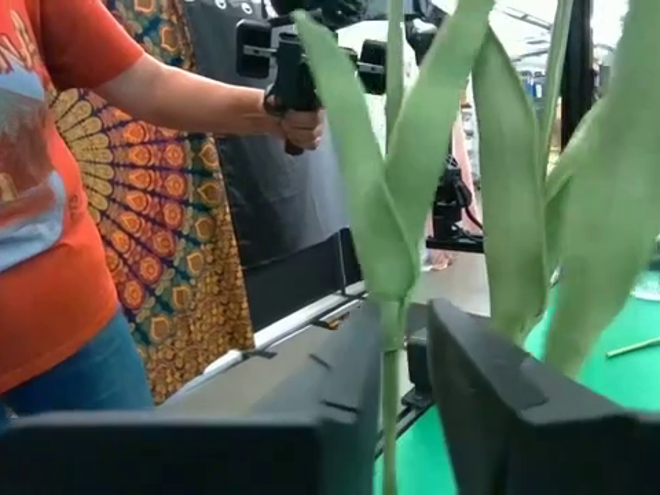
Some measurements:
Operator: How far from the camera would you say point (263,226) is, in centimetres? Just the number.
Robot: 252.8
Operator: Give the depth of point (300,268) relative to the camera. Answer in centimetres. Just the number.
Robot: 279.2
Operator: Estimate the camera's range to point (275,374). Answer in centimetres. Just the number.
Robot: 210.6
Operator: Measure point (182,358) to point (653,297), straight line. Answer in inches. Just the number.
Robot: 78.5
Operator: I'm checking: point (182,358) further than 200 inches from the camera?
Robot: Nope.
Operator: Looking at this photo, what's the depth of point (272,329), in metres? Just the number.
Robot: 2.603
